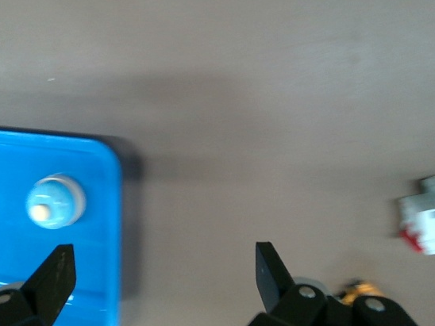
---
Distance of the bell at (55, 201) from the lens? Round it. 0.35 m
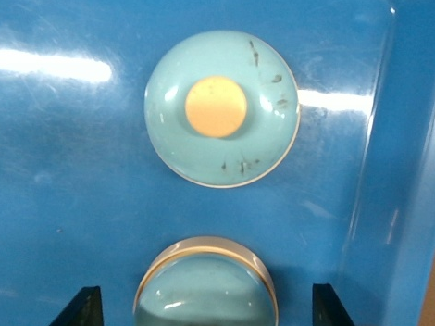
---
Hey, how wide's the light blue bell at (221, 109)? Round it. 0.06 m
